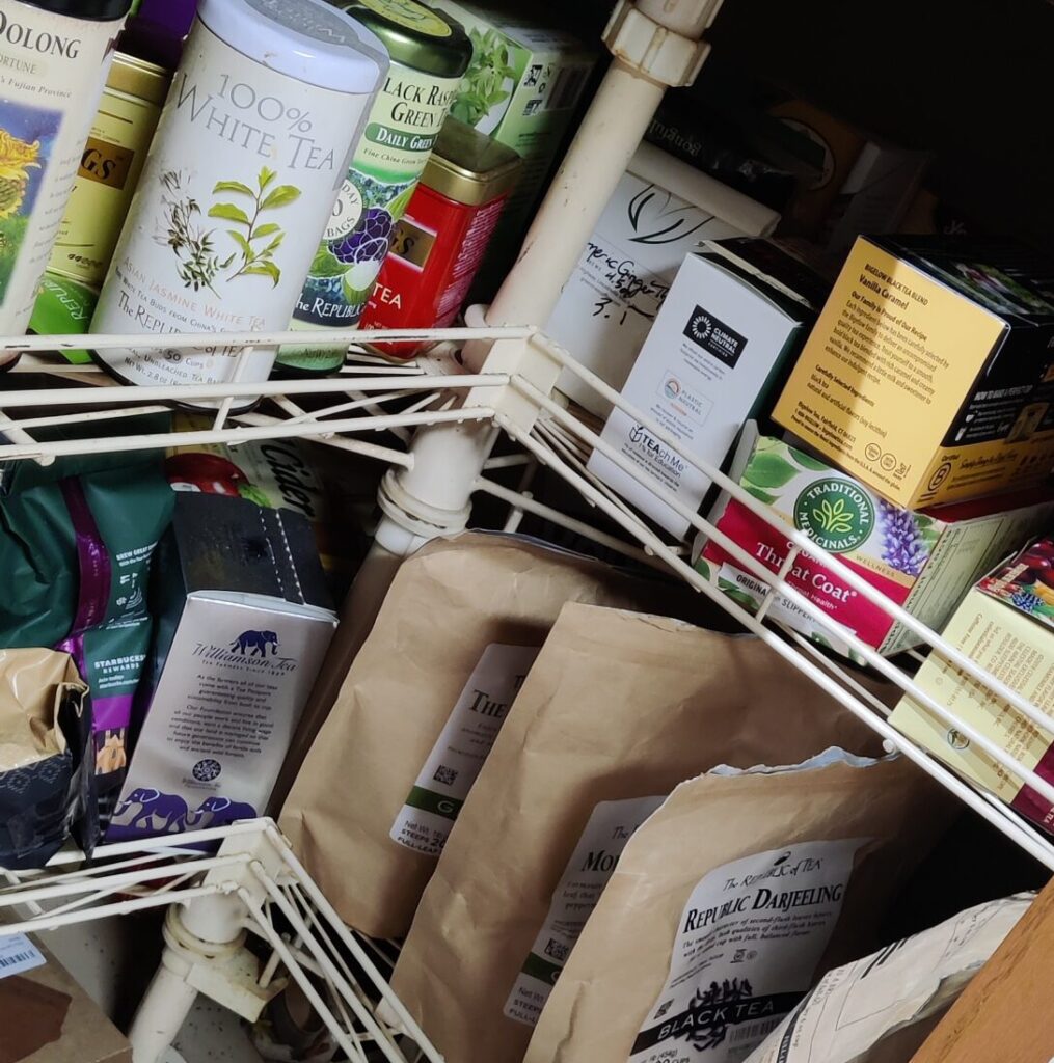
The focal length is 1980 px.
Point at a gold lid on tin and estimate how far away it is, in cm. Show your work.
Location: (469, 165)
Edges: (432, 154), (516, 178)
Size in the image = sqrt((516 - 432)**2 + (178 - 154)**2) = 87 px
Real size ~ 4.2 cm
Depth = focal length * real size / size in the image = 1980 * 4.2 / 87 = 95.6 cm
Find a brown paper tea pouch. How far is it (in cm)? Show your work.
Location: (434, 712)
Edges: (322, 888), (542, 546)
Size in the image = sqrt((542 - 322)**2 + (888 - 546)**2) = 407 px
Real size ~ 20.5 cm
Depth = focal length * real size / size in the image = 1980 * 20.5 / 407 = 99.7 cm
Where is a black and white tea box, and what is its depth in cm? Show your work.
Location: (708, 370)
Edges: (631, 501), (779, 247)
Size in the image = sqrt((779 - 631)**2 + (501 - 247)**2) = 294 px
Real size ~ 13.7 cm
Depth = focal length * real size / size in the image = 1980 * 13.7 / 294 = 92.3 cm
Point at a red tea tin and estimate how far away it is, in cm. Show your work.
Location: (441, 235)
Edges: (388, 356), (486, 137)
Size in the image = sqrt((486 - 388)**2 + (356 - 137)**2) = 240 px
Real size ~ 11.7 cm
Depth = focal length * real size / size in the image = 1980 * 11.7 / 240 = 96.5 cm
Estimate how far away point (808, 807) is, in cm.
90.8
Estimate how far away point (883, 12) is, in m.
1.162
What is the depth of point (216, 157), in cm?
81.0
